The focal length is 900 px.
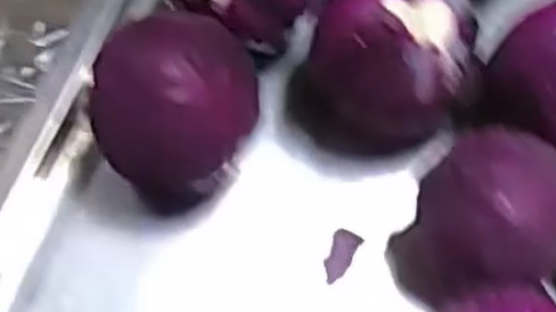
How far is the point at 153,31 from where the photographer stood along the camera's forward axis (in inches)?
20.04

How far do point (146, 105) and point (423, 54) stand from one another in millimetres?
162

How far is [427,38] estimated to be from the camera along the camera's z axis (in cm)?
52.5

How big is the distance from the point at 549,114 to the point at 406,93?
8.6cm

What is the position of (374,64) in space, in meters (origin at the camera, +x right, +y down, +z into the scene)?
(0.058, -0.056, 0.537)

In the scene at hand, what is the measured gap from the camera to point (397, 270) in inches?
23.05

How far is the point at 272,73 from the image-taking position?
61.7 cm

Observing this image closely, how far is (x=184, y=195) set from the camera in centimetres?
54.8

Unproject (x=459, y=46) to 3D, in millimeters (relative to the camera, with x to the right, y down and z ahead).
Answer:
(109, -66, 534)

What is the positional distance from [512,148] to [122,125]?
0.222 meters

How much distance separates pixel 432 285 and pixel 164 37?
0.228 metres

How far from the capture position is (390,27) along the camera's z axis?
52.4cm

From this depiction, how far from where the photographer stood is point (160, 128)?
0.507 metres

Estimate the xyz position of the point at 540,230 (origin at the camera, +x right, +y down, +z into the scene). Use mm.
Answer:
(142, 40, 491)

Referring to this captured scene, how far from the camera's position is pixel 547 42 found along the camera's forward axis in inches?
20.99

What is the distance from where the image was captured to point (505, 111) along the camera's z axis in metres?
0.536
